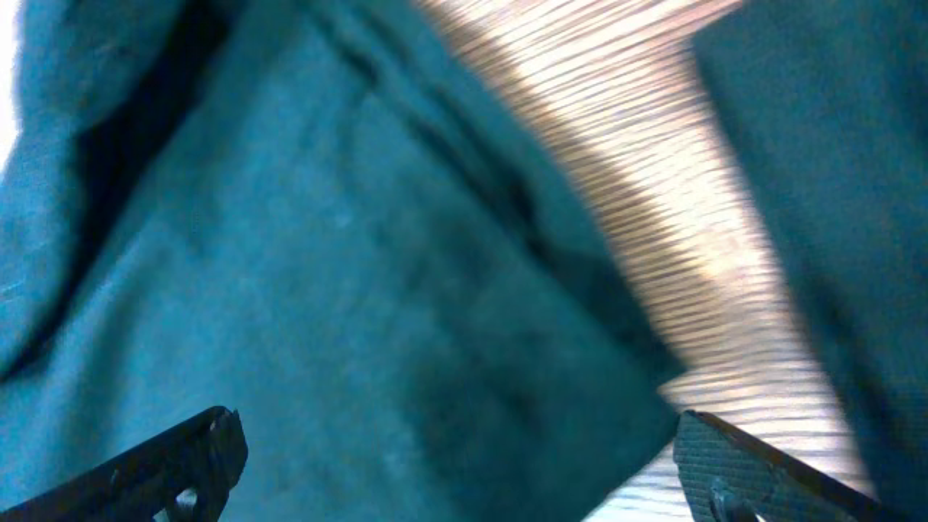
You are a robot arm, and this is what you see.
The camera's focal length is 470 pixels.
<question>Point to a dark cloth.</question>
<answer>(361, 319)</answer>
